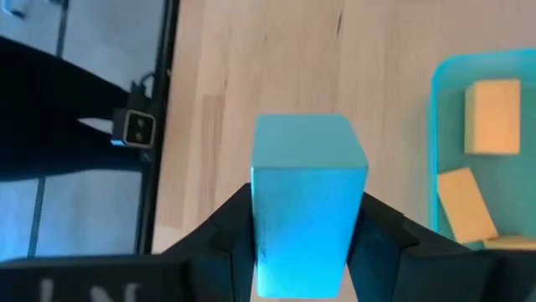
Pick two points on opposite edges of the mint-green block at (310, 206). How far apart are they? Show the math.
Actual size ≈ 3.0 cm
Opposite edges: (252, 206), (359, 206)
Size in pixels = 359 − 252 = 107 px
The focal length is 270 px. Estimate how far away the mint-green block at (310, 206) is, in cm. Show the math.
Distance from the camera = focal length × actual size / size in pixels = 270 × 3.0 / 107 = 7.6 cm
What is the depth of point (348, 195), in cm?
7.5
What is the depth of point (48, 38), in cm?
159.6
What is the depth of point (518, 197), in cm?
23.6
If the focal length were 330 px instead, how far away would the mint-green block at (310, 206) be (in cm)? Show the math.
Distance from the camera = focal length × actual size / size in pixels = 330 × 3.0 / 107 = 9.3 cm
